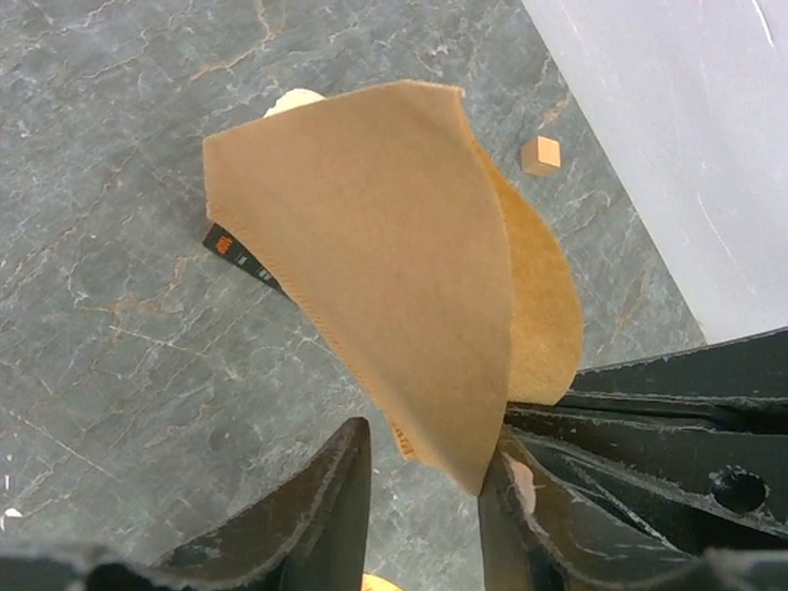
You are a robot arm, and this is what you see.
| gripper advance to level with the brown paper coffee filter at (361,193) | 1.3 cm |
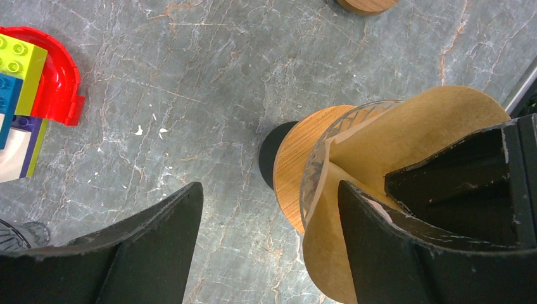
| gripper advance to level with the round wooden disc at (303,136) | 4.4 cm |
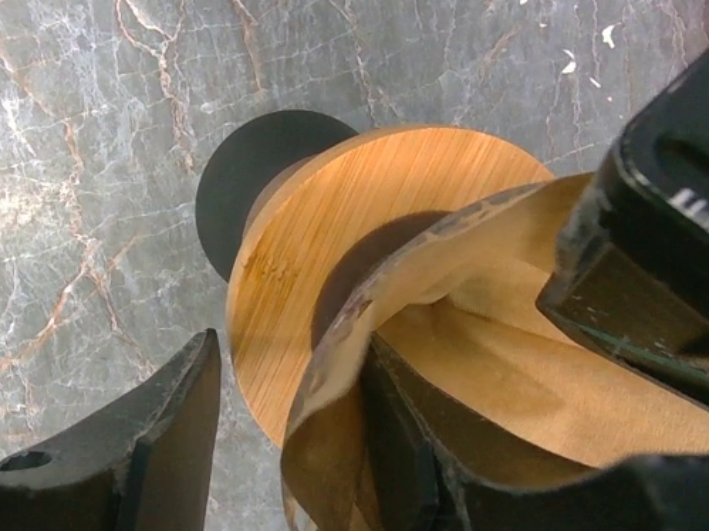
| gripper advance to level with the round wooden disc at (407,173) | 3.0 cm |
